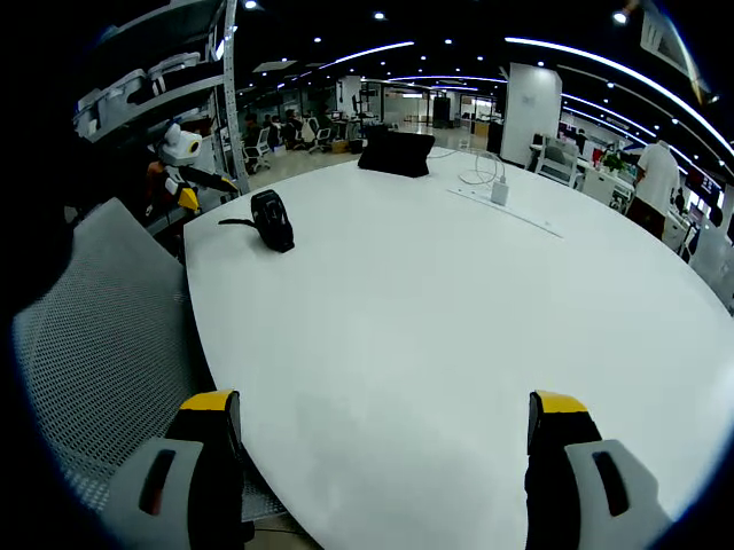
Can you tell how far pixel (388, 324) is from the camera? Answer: approximately 245mm
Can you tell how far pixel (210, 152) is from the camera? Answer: approximately 963mm
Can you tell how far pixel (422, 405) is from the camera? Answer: approximately 178mm
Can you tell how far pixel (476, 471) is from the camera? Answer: approximately 128mm
